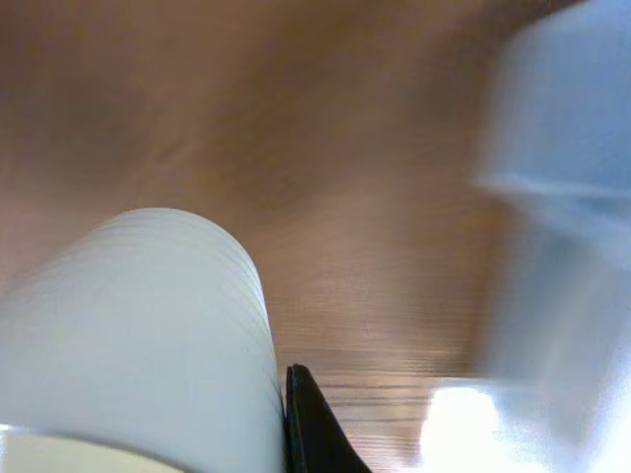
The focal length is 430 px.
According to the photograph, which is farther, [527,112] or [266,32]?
[527,112]

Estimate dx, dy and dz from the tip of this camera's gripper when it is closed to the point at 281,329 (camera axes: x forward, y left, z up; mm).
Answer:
(99, 7, -8)

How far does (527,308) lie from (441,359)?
1.90 inches

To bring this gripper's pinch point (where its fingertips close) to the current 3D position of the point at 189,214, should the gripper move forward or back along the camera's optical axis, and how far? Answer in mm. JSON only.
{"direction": "forward", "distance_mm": 64}

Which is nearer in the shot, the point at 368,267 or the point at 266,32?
the point at 266,32

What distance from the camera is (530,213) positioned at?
0.648 feet

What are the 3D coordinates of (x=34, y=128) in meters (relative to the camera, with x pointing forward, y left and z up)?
(0.150, 0.104, 0.040)

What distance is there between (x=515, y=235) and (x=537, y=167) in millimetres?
31

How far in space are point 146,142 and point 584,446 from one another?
28.1 centimetres

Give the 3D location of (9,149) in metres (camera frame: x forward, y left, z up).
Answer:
(0.150, 0.114, 0.033)

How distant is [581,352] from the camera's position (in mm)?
228

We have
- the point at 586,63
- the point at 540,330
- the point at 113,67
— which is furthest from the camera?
the point at 540,330

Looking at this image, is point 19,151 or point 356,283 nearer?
point 19,151

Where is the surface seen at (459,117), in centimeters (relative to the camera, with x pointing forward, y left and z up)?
(17.8, -5.8, 4.8)

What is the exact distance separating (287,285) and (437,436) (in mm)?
121

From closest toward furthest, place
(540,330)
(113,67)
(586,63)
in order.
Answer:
(113,67), (586,63), (540,330)

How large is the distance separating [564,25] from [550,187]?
0.07 metres

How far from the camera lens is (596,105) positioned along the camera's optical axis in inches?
7.33

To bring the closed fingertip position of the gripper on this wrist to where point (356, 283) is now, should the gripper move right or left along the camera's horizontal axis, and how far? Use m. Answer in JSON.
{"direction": "right", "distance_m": 0.026}

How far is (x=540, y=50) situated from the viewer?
17.5 centimetres

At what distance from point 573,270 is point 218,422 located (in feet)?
0.67

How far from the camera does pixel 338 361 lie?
0.669 ft

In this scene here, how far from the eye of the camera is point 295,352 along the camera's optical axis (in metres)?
0.20

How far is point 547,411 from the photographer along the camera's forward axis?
237mm

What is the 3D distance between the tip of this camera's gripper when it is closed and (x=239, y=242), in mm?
91

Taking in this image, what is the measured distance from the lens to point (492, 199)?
0.19 metres

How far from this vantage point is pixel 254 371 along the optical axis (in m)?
0.08
